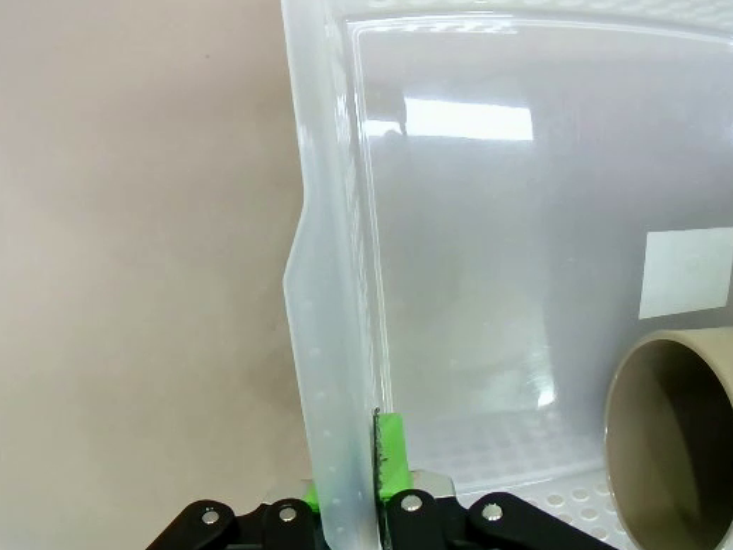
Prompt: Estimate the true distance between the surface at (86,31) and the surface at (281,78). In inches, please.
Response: Around 3.2 in.

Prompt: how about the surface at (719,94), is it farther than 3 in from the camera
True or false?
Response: true

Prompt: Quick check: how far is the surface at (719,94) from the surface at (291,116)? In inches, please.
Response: That's roughly 6.9 in.

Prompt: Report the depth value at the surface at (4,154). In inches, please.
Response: It's roughly 6.8 in from the lens.

